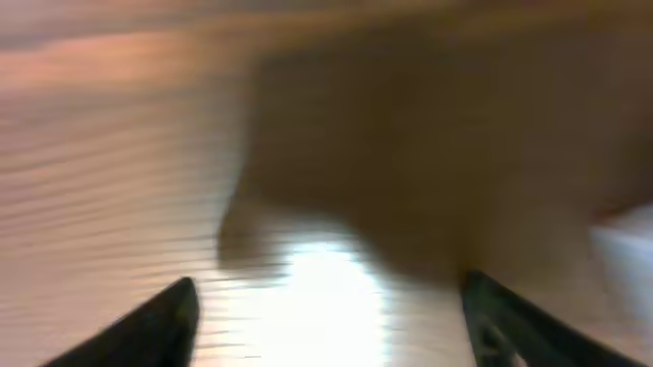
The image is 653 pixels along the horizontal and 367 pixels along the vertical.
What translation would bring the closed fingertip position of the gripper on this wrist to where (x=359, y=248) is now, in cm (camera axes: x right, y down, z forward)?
(1.1, -1.5, 0.4)

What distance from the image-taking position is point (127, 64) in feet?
0.306

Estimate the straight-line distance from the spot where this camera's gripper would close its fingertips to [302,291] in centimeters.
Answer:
1.2

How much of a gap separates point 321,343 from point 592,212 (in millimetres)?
88

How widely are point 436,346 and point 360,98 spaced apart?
8.0 cm

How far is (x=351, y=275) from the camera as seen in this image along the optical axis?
10.1cm

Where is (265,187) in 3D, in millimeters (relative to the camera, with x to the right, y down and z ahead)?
(-17, 1, 97)

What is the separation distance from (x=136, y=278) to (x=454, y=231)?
4.08 inches

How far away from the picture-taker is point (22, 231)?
0.112 metres

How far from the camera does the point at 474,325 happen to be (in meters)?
0.087

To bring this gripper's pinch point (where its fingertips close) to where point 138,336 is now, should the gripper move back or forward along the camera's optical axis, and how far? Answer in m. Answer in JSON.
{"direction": "back", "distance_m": 0.030}

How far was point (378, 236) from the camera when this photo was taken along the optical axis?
97 millimetres

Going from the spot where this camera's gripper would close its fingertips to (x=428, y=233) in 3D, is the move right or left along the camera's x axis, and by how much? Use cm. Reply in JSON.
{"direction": "right", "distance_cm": 3.0}

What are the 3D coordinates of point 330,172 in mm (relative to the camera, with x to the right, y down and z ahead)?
(2, -3, 94)

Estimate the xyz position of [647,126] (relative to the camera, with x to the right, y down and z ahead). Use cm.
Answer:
(8.0, -1.4, 8.1)

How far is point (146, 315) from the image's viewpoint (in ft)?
0.229

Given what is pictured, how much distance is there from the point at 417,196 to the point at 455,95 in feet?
0.093

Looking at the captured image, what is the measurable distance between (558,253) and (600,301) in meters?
0.019

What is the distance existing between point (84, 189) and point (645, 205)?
0.162 meters

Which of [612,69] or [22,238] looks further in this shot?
[22,238]

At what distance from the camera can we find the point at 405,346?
105 mm

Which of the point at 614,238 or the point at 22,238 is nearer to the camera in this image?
the point at 614,238

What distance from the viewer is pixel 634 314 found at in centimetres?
9.3

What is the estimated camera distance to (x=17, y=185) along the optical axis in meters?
0.108

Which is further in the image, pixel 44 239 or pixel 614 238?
pixel 44 239
